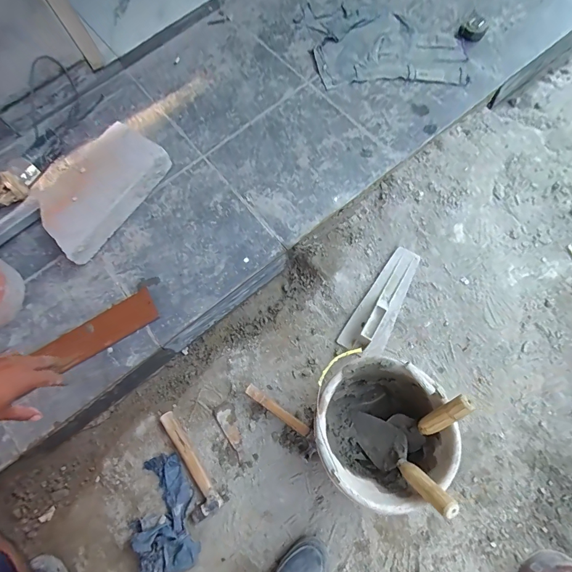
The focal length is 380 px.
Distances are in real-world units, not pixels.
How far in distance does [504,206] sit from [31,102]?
1507 mm

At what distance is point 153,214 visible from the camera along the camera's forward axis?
1.092 meters

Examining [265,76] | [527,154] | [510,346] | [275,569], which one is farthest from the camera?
[265,76]

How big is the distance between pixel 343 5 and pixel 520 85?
2.082 feet

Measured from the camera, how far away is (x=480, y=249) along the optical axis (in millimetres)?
984

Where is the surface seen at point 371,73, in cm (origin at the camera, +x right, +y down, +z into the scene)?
(26.0, -64.7, 115.7)

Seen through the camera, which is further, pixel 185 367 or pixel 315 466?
pixel 185 367

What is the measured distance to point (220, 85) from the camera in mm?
1225

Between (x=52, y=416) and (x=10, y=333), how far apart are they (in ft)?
0.889

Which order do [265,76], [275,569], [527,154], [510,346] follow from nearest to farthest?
[275,569]
[510,346]
[527,154]
[265,76]

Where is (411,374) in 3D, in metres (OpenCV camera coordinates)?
(0.246, 0.174, 0.744)

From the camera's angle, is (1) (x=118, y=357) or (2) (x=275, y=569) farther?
(1) (x=118, y=357)

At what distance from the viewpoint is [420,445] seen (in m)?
0.811

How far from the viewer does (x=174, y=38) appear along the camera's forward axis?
52.76 inches

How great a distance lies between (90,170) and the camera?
3.550 feet

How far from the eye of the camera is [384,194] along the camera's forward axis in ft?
3.511

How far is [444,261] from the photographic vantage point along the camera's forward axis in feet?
3.218

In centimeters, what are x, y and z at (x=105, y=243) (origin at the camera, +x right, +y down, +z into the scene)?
(-50.6, -11.8, 106.4)

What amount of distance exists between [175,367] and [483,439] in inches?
31.64

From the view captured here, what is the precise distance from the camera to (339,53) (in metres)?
1.185

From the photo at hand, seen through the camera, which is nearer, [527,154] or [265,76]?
[527,154]

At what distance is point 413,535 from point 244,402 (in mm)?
484

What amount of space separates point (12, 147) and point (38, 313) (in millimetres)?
652
